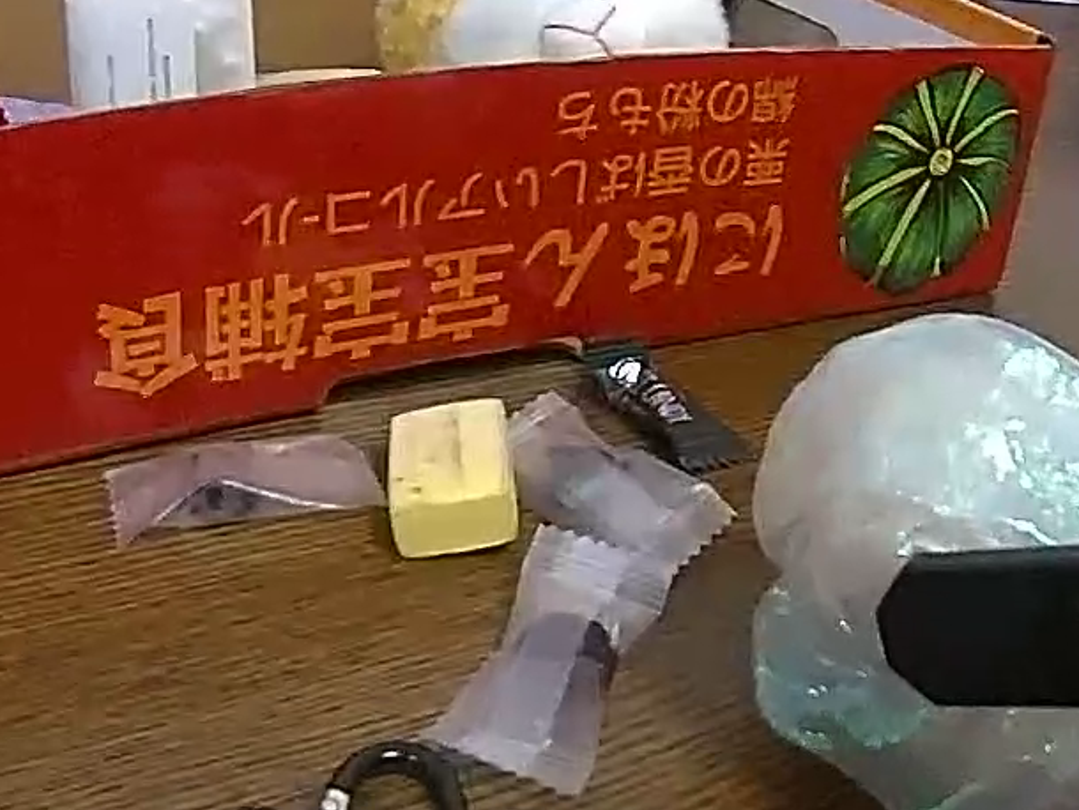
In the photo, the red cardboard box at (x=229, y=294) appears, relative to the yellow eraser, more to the left.
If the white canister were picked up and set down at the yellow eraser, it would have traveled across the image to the right.
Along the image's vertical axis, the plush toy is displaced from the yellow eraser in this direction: up.
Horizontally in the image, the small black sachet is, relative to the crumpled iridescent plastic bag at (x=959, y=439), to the left.
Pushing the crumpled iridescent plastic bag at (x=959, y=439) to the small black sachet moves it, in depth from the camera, farther
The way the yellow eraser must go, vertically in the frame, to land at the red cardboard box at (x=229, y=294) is up.
